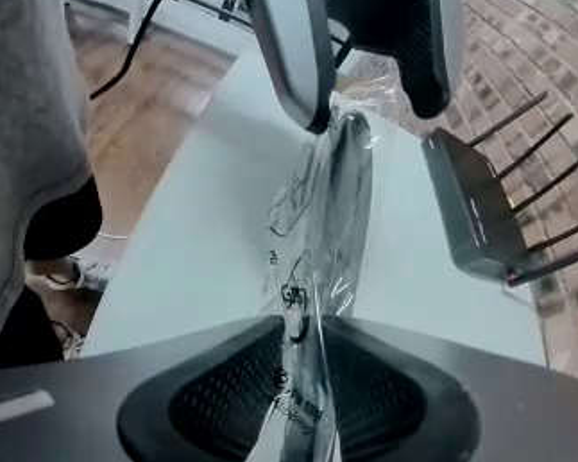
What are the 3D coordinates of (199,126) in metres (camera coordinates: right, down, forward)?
(-0.094, -0.106, 0.257)

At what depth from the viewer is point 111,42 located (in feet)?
3.927

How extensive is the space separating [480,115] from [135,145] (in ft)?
4.231

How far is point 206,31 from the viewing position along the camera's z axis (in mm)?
1467

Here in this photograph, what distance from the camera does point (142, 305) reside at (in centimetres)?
17.6

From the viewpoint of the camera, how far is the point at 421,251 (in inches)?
12.45

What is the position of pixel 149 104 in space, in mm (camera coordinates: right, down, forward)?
(-700, -597, 1152)

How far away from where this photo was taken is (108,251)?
0.849 metres

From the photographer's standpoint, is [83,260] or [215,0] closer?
[83,260]

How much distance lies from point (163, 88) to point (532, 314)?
65.12 inches

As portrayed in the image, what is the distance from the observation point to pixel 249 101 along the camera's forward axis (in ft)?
0.997

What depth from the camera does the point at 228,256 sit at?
0.218 meters

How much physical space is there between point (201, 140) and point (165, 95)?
1264 mm

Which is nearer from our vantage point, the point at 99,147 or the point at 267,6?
the point at 267,6

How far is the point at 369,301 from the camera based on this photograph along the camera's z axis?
256mm

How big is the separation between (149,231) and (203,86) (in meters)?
1.444

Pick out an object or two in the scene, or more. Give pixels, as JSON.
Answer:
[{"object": "bag", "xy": [326, 215]}]
